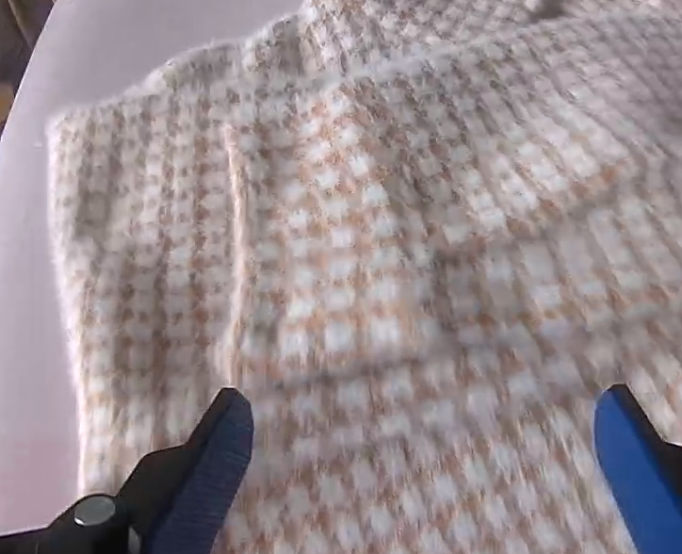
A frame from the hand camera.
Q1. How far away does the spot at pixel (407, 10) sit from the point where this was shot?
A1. I'd estimate 27.9 cm.

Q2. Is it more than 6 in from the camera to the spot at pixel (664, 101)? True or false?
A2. true

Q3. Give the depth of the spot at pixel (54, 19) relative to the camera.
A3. It's about 37.3 cm away.

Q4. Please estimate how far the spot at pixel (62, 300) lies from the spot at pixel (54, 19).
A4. Approximately 28.7 cm.

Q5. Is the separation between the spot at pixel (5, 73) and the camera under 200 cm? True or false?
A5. true

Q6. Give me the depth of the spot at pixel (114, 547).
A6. Close to 7.2 cm.

